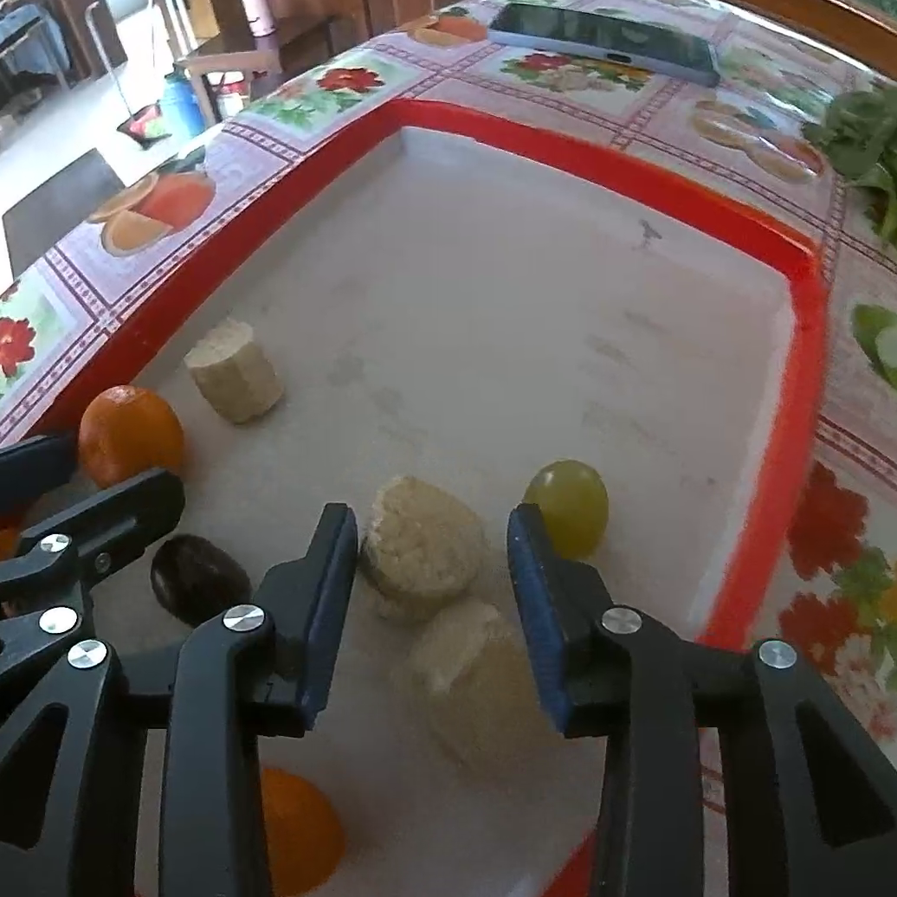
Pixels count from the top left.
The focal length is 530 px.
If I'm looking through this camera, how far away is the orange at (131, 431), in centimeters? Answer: 13.8 centimeters
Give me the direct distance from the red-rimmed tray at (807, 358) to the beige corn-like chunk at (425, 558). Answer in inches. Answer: 5.2 inches
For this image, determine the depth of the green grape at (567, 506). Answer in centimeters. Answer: 12.3 centimeters
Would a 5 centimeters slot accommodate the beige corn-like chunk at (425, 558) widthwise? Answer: yes
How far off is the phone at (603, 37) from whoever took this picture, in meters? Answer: 0.301 meters
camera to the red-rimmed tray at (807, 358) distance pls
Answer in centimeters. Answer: 13.5 centimeters
